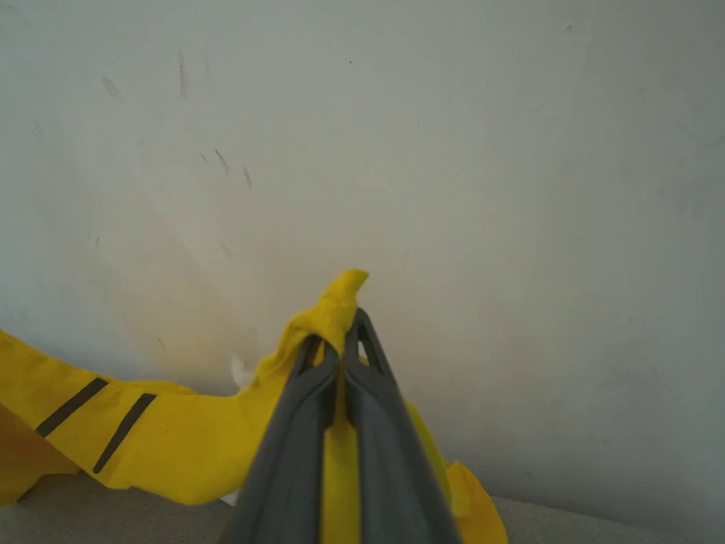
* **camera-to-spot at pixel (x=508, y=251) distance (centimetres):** 23.6
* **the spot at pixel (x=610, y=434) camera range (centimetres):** 29.8
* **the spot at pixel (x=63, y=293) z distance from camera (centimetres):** 38.0
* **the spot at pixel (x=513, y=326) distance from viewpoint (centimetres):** 26.5
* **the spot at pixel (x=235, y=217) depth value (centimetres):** 27.0
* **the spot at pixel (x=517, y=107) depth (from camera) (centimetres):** 19.1
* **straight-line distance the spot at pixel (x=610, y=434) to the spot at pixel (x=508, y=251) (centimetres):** 18.6
